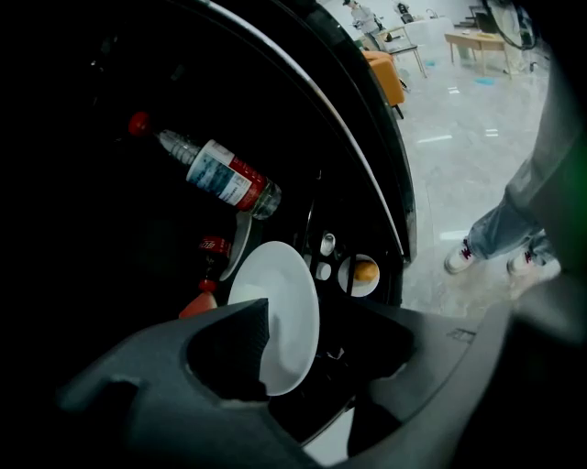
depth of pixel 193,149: 0.12 m
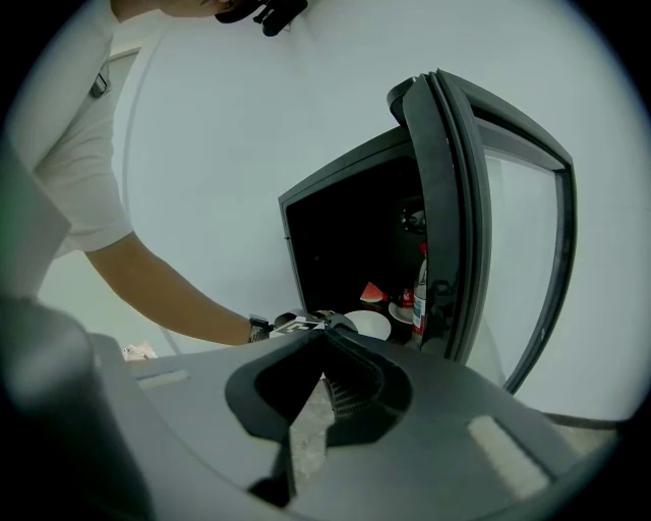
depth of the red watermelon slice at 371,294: 0.50 m
